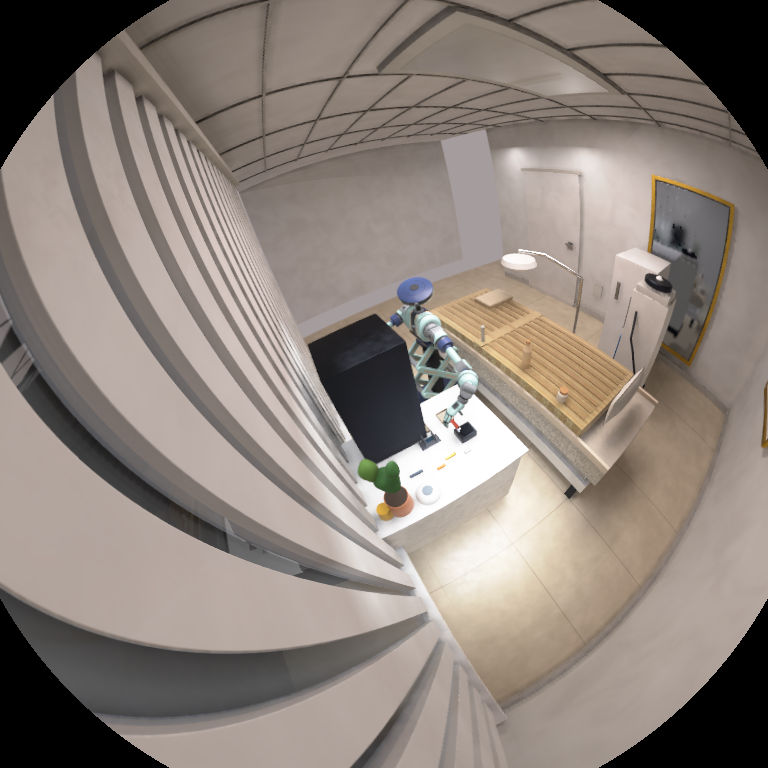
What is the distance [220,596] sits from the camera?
14.2 centimetres

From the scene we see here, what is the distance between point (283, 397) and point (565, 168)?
13.947 ft

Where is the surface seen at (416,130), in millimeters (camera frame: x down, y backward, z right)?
(-3742, -2619, 480)

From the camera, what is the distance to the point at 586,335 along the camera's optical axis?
284.7 cm

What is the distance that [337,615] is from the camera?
30.1cm

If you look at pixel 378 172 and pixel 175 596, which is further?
pixel 378 172

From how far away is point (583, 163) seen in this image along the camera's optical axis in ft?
5.990

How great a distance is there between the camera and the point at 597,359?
1605 mm

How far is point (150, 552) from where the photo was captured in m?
0.106

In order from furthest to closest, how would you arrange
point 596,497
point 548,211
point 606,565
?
point 548,211 → point 596,497 → point 606,565

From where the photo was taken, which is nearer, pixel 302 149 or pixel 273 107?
pixel 273 107

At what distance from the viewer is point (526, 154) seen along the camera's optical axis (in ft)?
8.154

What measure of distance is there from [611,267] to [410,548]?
403.2 cm

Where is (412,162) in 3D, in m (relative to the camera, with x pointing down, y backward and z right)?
(-4.400, -3.958, 0.566)

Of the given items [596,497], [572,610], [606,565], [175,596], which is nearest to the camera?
[175,596]

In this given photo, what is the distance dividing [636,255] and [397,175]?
4349 mm

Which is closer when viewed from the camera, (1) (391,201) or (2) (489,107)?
(2) (489,107)

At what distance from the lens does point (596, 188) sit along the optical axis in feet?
6.271

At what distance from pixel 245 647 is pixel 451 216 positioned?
6445mm

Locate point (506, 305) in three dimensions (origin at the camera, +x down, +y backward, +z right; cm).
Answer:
(-79.8, -241.8, 124.5)

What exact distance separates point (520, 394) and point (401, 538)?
1.293 meters

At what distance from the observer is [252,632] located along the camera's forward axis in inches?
5.54

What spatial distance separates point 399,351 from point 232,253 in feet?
2.725
